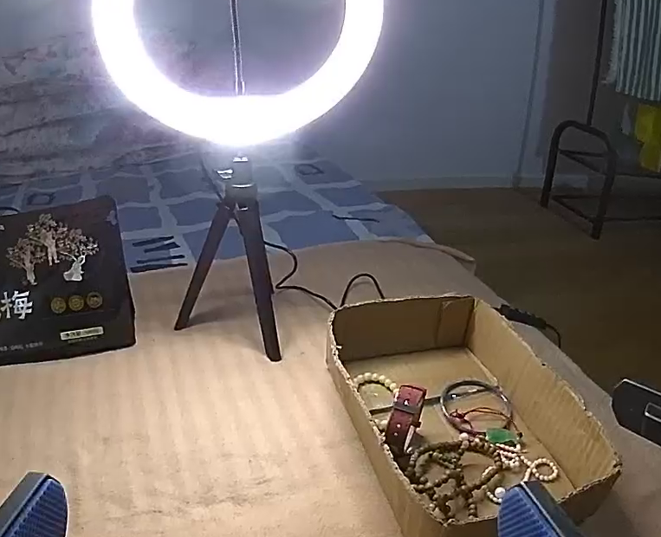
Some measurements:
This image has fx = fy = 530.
<question>From this vantage point, how far off is the small tripod @ (x=243, y=215)?</question>
<answer>53.3 centimetres</answer>
<question>Find the distance between the black snack bag @ (x=25, y=296) and the shallow cardboard box @ (x=554, y=383).</question>
<answer>52.6 centimetres</answer>
<question>From where the camera stands, is the black snack bag @ (x=25, y=296) or the red-strap watch @ (x=406, y=413) closer?</question>
<answer>The red-strap watch</answer>
<question>How much distance separates the camera from the surface at (x=103, y=430)?</question>
<answer>42.9 centimetres</answer>
<question>From the camera, how far is the shallow cardboard box @ (x=554, y=383)?</question>
<answer>43.9 centimetres</answer>
<question>How far away does the surface at (x=541, y=520) sit from the point where this was shot?</question>
<answer>9.4 centimetres</answer>
